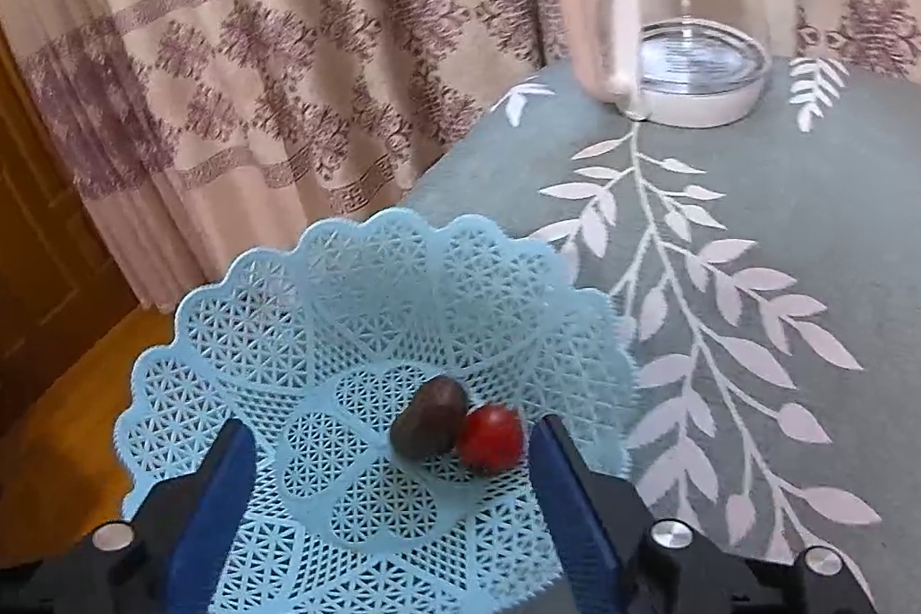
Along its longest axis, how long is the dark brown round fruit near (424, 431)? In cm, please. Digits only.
3.9
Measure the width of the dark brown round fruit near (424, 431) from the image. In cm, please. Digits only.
2.5
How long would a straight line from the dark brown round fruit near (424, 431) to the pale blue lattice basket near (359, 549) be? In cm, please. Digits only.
5.8
